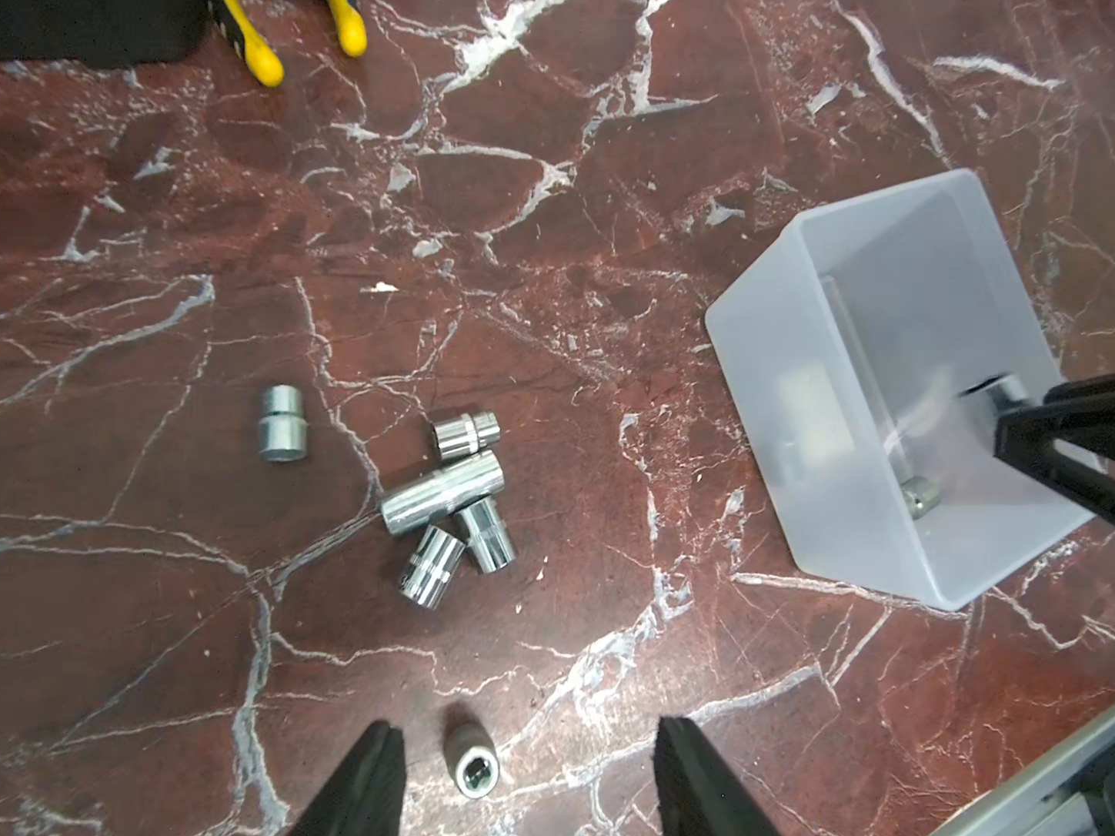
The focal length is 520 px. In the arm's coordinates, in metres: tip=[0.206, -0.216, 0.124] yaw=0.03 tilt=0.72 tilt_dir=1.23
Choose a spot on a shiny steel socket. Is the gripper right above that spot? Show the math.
Shiny steel socket: at (471, 479)
Where the gripper would land: (439, 642)
Error right in the image ~ 0.009 m
Error up in the image ~ 0.059 m
Image right, in the arm's axes = (cos(yaw), sin(yaw)) = (cos(0.03), sin(0.03)) = (1.000, 0.030)
Image up, in the arm's axes = (-sin(yaw), cos(yaw)) = (-0.030, 1.000)
Move = error right * image right + error up * image up = 0.009 * (1.000, 0.030) + 0.059 * (-0.030, 1.000) = (0.007, 0.059) m
Goal = tip + move = (0.206, -0.216) + (0.007, 0.059) = (0.213, -0.157) m
Length of the move = sqrt(0.007**2 + 0.059**2) = 0.059 m
Lined up (within 0.02 m)? 0.059 >= 0.02, so no
